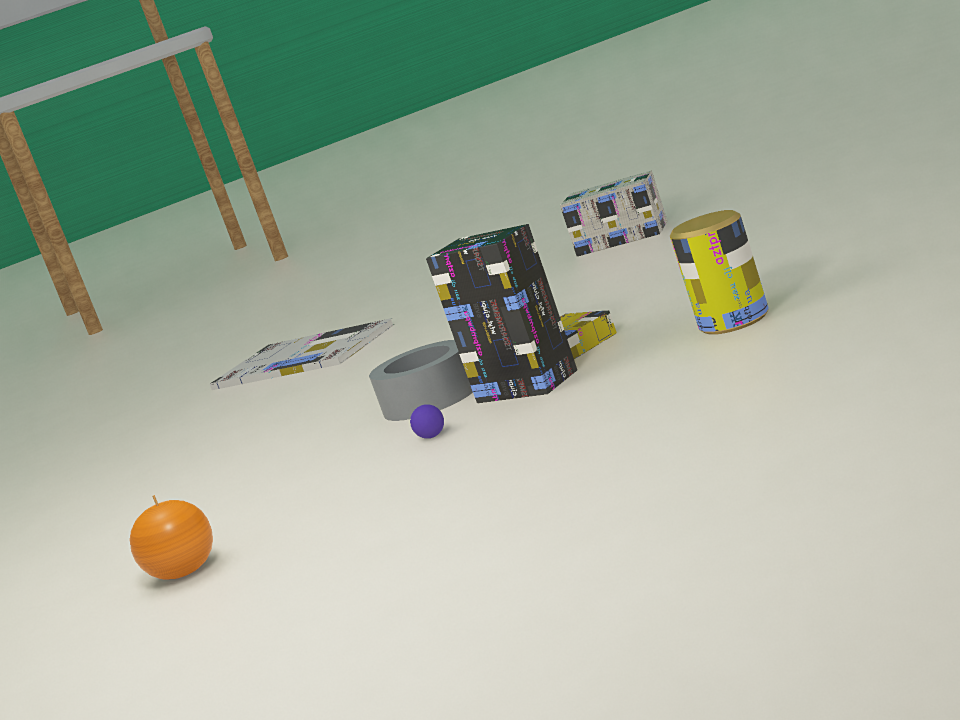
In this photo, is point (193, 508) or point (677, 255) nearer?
point (193, 508)

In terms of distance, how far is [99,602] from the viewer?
1478 mm

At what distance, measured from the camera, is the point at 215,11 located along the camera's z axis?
496.7cm

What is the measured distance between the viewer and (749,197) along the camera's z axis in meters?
2.223

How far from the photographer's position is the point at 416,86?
521.6 centimetres

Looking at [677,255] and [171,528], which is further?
[677,255]

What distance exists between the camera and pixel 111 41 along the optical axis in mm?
4870

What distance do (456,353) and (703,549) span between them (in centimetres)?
62.9

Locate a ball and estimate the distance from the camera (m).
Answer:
(427,421), 1.607 m

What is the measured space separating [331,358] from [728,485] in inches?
36.89

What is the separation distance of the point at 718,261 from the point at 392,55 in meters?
3.712

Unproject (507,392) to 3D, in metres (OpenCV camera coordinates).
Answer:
(0.028, 0.033, 1.663)

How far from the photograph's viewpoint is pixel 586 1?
17.664 feet

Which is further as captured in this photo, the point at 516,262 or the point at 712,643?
the point at 516,262

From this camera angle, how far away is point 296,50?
16.626ft

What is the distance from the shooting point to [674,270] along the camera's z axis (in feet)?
6.439

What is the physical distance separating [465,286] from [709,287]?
0.245 meters

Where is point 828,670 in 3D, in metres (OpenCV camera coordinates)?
(0.198, 0.176, 0.918)
